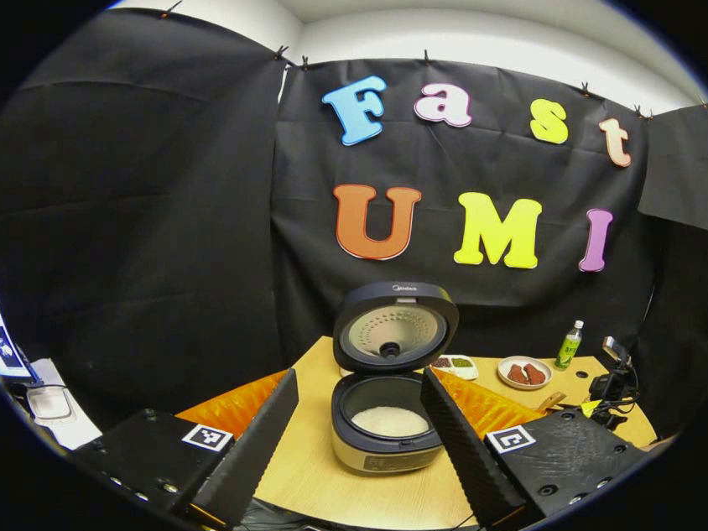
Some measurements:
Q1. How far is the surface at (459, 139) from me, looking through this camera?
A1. 82.8 cm

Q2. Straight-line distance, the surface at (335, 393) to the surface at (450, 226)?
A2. 72.3 cm

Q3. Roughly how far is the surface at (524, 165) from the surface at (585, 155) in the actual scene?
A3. 31.5 cm

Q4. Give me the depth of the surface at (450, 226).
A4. 89.1 cm

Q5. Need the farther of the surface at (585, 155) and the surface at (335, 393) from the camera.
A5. the surface at (585, 155)

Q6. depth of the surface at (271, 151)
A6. 89.6 cm

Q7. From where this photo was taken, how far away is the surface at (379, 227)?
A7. 93.6 cm

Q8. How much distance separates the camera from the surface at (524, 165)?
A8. 77.5 cm

